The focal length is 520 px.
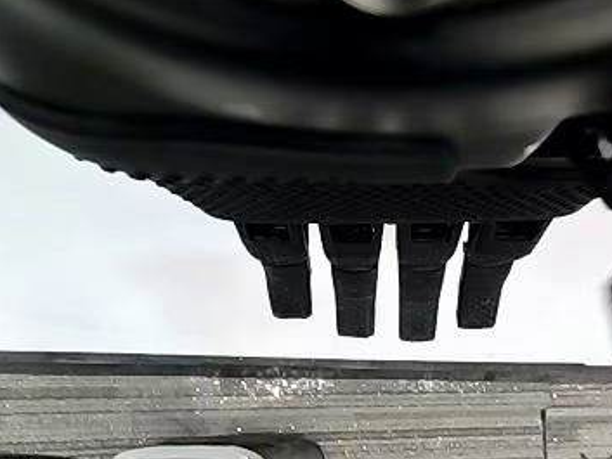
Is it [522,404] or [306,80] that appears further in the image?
[522,404]

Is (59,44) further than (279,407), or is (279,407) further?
(279,407)

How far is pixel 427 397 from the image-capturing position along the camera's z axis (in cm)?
57.8

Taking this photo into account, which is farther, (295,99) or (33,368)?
(33,368)

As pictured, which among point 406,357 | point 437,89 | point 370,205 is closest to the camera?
point 437,89

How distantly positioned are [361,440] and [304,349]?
14.3 cm

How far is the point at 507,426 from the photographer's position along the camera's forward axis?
0.568 metres

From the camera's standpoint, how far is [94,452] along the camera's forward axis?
1.835ft

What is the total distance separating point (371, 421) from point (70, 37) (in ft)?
1.856

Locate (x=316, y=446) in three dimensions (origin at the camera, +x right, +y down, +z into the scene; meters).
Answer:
(0.009, 0.232, 0.540)

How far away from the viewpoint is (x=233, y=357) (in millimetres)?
530

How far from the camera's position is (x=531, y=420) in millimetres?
568

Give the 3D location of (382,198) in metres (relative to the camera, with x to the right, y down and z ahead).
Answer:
(0.013, -0.005, 0.087)

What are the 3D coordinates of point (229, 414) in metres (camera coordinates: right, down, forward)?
(-0.084, 0.204, 0.571)

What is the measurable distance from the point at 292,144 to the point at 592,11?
0.108 ft

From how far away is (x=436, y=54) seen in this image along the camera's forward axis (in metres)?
0.054

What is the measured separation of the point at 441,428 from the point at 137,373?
331 millimetres

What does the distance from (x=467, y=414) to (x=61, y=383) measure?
443 millimetres

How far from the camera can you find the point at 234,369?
53.3cm

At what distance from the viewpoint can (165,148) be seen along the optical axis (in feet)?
0.218

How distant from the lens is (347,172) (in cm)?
6.8

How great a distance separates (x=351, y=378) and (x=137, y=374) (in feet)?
0.696

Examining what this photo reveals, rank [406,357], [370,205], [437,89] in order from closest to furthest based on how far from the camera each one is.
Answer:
[437,89], [370,205], [406,357]
